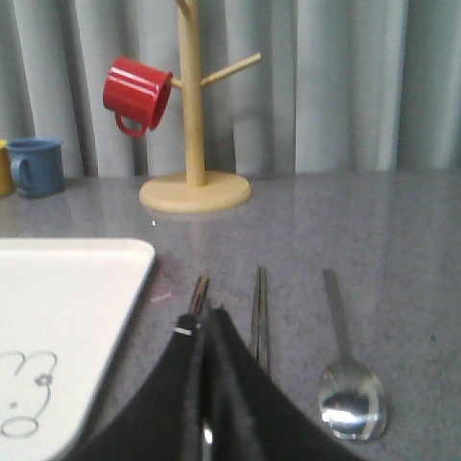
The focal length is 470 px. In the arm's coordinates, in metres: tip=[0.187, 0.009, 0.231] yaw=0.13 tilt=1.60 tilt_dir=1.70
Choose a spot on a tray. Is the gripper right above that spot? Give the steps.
Tray: at (9, 326)
Spot straight below the gripper: below the picture
Offset right in the picture ≈ -0.155 m
Offset up in the picture ≈ 0.206 m
Picture right, in the arm's axes = (cos(yaw), sin(yaw)) = (cos(0.13), sin(0.13)) = (0.992, 0.130)
Picture up, in the arm's axes = (-sin(yaw), cos(yaw)) = (-0.130, 0.992)
Move = offset right · picture right + offset up · picture up = -0.155 · (0.992, 0.130) + 0.206 · (-0.130, 0.992) = (-0.181, 0.184) m
Goal = tip + move = (0.187, 0.009) + (-0.181, 0.184) = (0.006, 0.193) m
Length of the move = √((-0.181)² + 0.184²) = 0.258 m
Lined up (within 0.02 m)? 0.258 ≥ 0.02, so no
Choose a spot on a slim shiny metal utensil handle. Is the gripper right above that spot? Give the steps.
Slim shiny metal utensil handle: at (335, 302)
Spot straight below the gripper: below the picture
Offset right in the picture ≈ 0.089 m
Offset up in the picture ≈ 0.221 m
Picture right, in the arm's axes = (cos(yaw), sin(yaw)) = (cos(0.13), sin(0.13)) = (0.992, 0.130)
Picture up, in the arm's axes = (-sin(yaw), cos(yaw)) = (-0.130, 0.992)
Move = offset right · picture right + offset up · picture up = 0.089 · (0.992, 0.130) + 0.221 · (-0.130, 0.992) = (0.060, 0.231) m
Goal = tip + move = (0.187, 0.009) + (0.060, 0.231) = (0.247, 0.240) m
Length of the move = √(0.060² + 0.231²) = 0.239 m
Lined up (within 0.02 m)? 0.239 ≥ 0.02, so no
